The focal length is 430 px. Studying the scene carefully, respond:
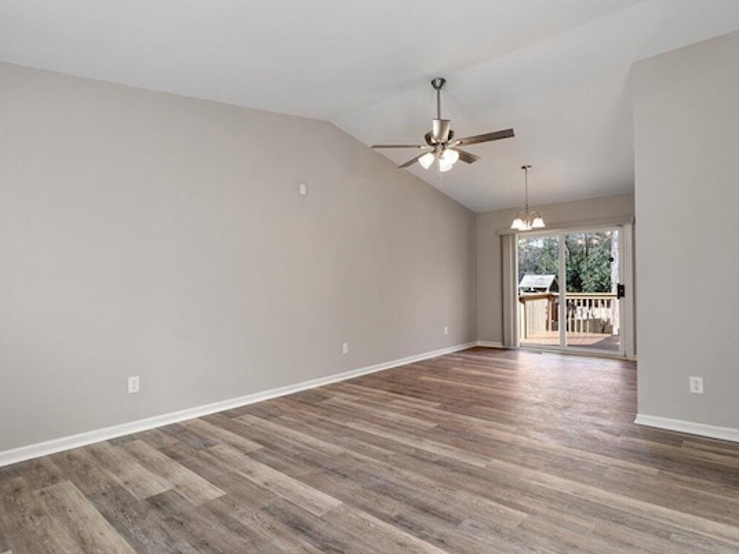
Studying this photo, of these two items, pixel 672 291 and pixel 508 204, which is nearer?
pixel 672 291

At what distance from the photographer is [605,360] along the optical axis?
20.9 feet

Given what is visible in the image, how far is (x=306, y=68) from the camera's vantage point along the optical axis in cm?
352

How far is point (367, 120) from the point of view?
492 centimetres

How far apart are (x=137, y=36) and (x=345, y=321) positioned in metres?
3.42

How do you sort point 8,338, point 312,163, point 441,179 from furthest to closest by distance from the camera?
point 441,179 → point 312,163 → point 8,338

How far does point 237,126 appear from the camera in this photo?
414 cm

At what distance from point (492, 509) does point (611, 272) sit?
5.59m

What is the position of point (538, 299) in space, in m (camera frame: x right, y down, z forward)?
(2.94, 0.40, 7.72)

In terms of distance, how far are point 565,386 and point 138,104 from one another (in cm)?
498

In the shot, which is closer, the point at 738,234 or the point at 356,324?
the point at 738,234

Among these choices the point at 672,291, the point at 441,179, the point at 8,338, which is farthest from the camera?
the point at 441,179

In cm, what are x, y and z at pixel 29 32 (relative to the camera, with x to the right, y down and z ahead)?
(-211, -152, 261)

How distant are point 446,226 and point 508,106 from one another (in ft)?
9.10

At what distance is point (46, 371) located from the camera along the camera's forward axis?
298cm

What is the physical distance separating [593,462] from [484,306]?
510 cm

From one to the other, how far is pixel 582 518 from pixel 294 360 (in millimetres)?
3097

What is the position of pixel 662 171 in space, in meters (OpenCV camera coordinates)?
(2.26, -0.81, 3.47)

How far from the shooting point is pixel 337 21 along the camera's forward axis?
2.88 meters

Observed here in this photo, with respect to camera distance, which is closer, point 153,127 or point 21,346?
point 21,346

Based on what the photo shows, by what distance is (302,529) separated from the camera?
205 cm

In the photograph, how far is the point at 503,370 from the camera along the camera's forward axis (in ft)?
18.6

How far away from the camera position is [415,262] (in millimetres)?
6338
